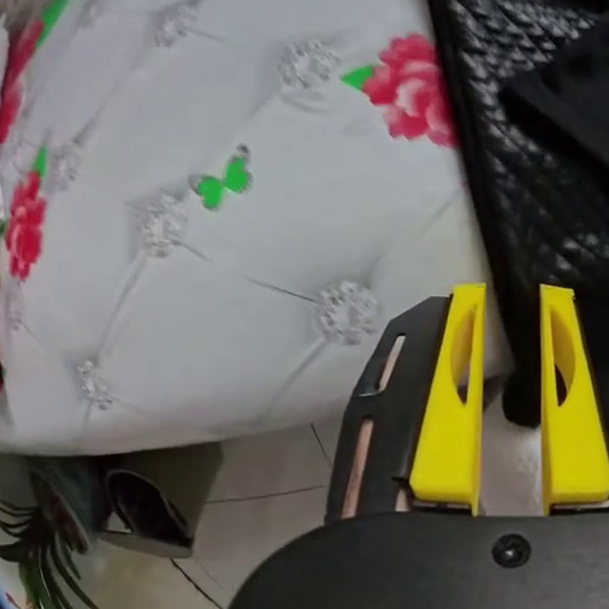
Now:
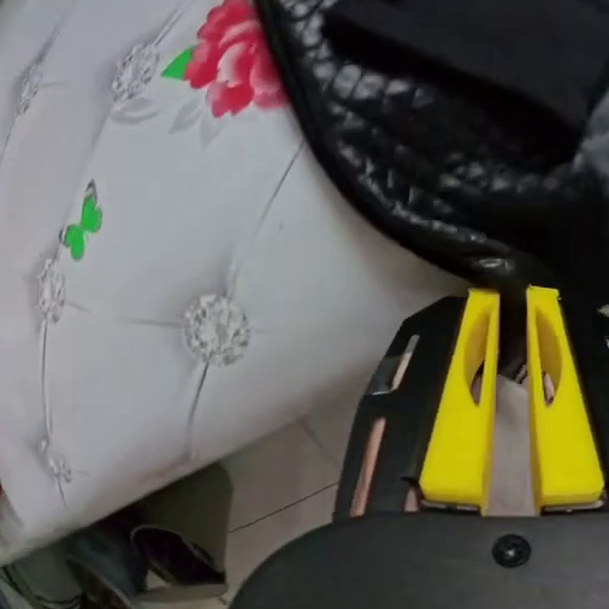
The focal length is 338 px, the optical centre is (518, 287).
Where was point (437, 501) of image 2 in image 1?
on the gripper
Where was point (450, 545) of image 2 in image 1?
on the gripper
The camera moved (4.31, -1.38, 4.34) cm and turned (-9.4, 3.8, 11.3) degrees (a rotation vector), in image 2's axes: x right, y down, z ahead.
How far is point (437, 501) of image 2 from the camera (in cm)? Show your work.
Match in image 1: it moves with the camera, so can't triangulate
Estimated depth ~ 6.0 cm
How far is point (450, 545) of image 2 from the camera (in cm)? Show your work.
Match in image 1: it moves with the camera, so can't triangulate
Estimated depth ~ 4.6 cm
